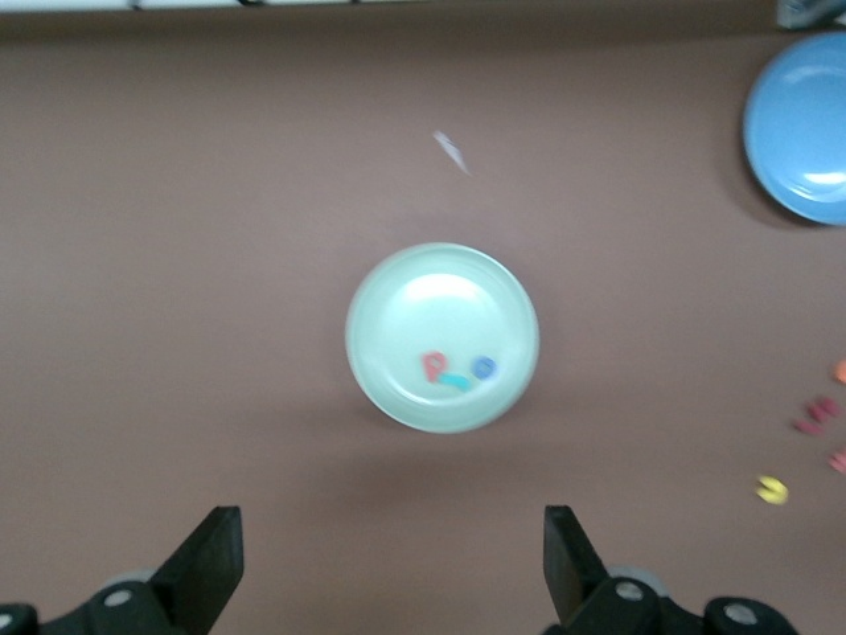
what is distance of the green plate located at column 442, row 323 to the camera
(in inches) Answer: around 21.9 in
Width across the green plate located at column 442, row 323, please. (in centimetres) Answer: around 20.1 cm
